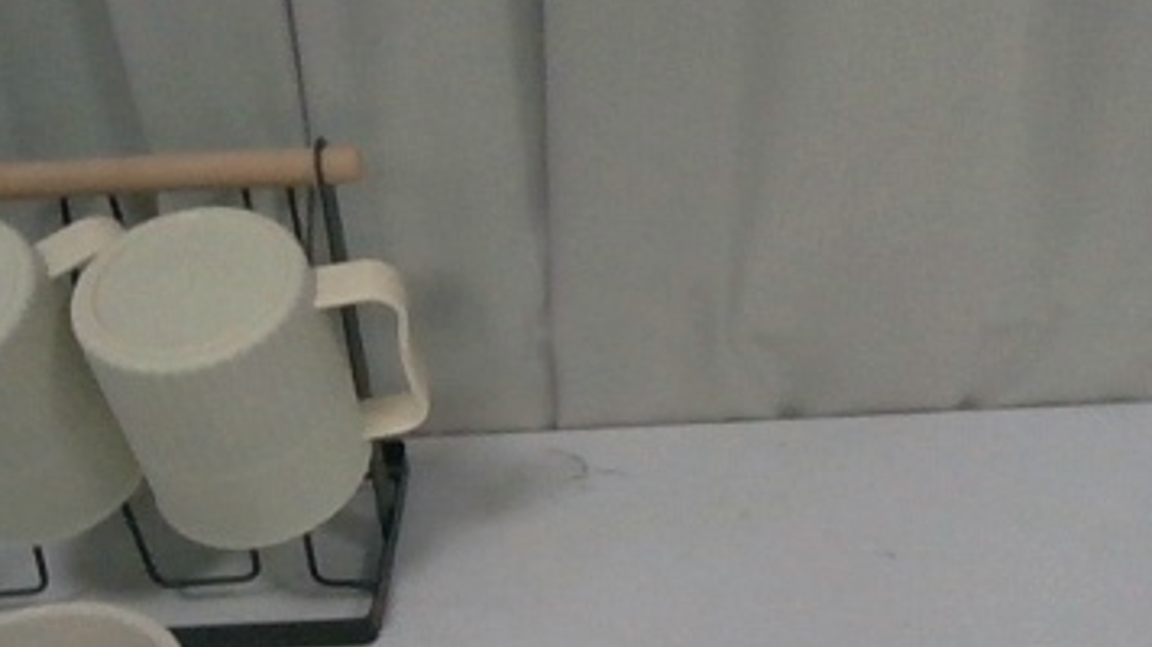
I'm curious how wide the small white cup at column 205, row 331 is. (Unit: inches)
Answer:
My estimate is 3.9 inches.
